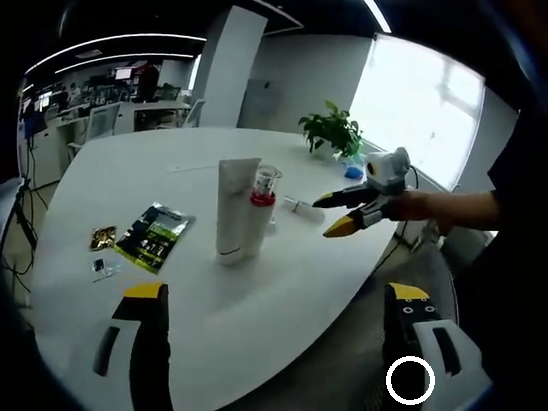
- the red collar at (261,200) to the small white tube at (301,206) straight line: 23.8 centimeters
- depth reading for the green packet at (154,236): 28.4 centimeters
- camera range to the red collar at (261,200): 25.9 centimeters
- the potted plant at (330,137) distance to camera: 95.9 centimeters
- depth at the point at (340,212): 56.9 centimeters
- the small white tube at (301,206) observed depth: 48.1 centimeters
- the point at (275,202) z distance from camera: 50.7 centimeters
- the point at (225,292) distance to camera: 25.2 centimeters
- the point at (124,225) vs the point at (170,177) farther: The point at (170,177)
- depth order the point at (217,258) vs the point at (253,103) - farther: The point at (253,103)
